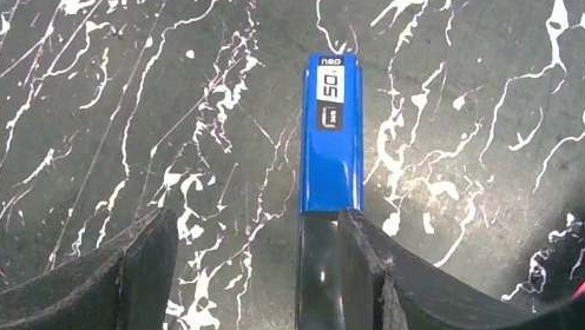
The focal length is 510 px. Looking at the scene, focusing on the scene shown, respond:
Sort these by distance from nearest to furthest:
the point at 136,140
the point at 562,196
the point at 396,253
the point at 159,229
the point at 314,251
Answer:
the point at 396,253 → the point at 159,229 → the point at 314,251 → the point at 562,196 → the point at 136,140

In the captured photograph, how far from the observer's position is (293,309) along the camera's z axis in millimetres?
286

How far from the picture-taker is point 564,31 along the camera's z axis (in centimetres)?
27.6

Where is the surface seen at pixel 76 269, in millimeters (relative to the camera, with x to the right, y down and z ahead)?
(-41, 20, 95)

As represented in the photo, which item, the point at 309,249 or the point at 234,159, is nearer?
the point at 309,249

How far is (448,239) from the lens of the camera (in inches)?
10.96

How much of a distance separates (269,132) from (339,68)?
0.197 feet

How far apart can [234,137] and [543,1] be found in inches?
7.30

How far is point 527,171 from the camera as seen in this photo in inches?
10.84

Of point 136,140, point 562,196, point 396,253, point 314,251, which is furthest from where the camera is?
point 136,140

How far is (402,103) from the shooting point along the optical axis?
28.4 centimetres

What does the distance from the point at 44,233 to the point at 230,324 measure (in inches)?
4.95

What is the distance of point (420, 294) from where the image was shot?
0.270 ft

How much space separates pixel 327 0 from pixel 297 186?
0.353 ft

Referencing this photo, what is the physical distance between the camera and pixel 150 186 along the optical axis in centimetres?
29.9

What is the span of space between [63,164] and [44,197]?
23mm

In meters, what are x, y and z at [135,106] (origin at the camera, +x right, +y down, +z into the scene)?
(-0.094, -0.035, 0.302)

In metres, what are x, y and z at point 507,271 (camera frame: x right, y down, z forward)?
(0.114, 0.057, 0.274)

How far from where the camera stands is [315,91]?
9.94 inches

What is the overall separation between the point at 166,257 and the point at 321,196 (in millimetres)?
112

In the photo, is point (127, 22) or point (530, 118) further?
point (127, 22)

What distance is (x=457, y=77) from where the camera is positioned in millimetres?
282

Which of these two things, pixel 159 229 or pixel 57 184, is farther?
pixel 57 184
